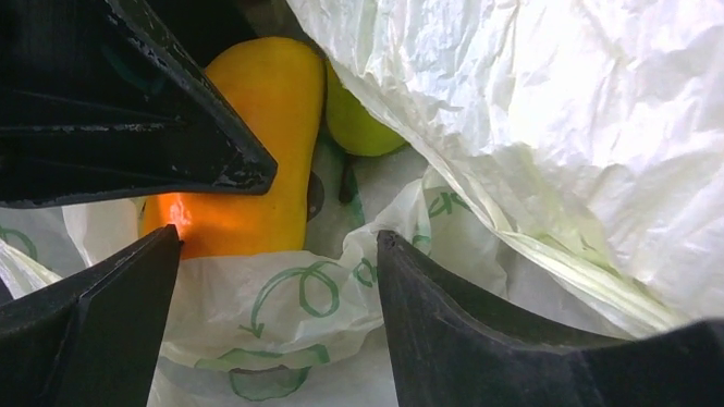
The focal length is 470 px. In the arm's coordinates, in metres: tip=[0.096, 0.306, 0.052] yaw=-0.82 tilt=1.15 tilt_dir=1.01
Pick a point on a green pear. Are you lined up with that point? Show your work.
Green pear: at (364, 136)
Spot straight below the gripper: (278, 240)
Offset right in the picture ~ 0.019 m
Offset up in the picture ~ 0.038 m
Picture right, in the arm's axes = (cos(yaw), sin(yaw)) = (cos(-0.82), sin(-0.82)) = (0.682, -0.731)
Picture up, in the arm's axes = (-sin(yaw), cos(yaw)) = (0.731, 0.682)
Move = offset right * picture right + offset up * picture up = 0.019 * (0.682, -0.731) + 0.038 * (0.731, 0.682) = (0.041, 0.012) m
Target = tip + move = (0.096, 0.306) + (0.041, 0.012) = (0.137, 0.318) m
Length of the move = sqrt(0.041**2 + 0.012**2) = 0.043 m
Lined up (within 0.02 m)? 0.043 >= 0.02, so no
